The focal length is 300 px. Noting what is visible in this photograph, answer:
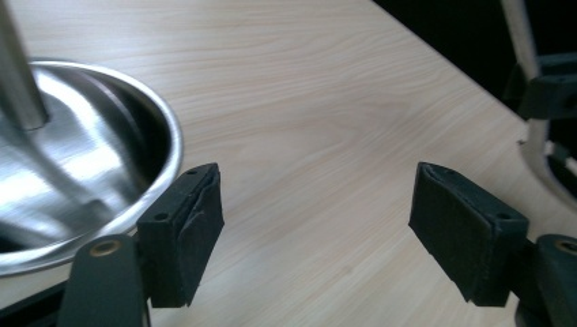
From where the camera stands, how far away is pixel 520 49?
0.16 meters

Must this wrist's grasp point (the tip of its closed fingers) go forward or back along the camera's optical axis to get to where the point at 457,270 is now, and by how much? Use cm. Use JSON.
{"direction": "back", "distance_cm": 3.7}

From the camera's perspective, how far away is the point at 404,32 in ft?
1.55

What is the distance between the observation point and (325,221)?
0.644 feet

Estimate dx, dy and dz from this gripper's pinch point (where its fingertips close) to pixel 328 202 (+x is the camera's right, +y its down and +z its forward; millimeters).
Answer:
(18, 19, 93)

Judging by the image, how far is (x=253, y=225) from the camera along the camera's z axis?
0.18 meters

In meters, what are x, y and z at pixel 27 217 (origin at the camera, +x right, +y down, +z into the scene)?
(-0.122, 0.025, 0.137)

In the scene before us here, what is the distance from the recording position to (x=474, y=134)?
34.1cm

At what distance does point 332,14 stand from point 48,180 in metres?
0.39

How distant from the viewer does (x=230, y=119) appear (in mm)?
224

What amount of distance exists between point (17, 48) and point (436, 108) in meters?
0.37

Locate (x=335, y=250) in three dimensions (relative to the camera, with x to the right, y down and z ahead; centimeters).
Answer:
(2.9, 5.4, 18.5)

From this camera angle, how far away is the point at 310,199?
0.667 ft

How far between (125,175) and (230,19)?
0.22 m

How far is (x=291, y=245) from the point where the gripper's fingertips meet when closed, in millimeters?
77

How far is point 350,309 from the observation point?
0.540 ft

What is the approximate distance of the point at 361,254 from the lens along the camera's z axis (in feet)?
0.62

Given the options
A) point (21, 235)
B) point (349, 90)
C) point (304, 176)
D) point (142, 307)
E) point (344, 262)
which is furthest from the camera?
point (349, 90)

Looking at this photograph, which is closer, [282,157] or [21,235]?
[21,235]

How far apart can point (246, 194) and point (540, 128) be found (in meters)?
0.17

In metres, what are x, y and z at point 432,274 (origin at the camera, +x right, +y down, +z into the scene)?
(0.097, 0.075, 0.198)

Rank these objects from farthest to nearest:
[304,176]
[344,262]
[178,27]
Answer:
[178,27], [304,176], [344,262]

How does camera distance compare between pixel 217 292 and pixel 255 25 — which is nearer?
pixel 217 292

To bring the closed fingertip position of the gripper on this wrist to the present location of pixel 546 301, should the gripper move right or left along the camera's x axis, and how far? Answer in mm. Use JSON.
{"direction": "right", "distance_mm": 39}

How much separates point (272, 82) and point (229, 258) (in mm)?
168

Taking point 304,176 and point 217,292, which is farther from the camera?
point 304,176

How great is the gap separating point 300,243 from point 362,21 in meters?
0.38
